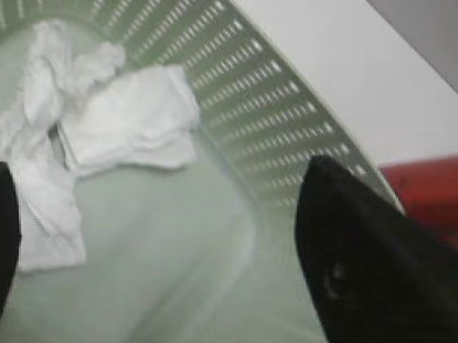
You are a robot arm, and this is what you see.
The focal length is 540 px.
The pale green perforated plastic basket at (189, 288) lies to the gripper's right.
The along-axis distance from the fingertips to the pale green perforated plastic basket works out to 15.7cm.
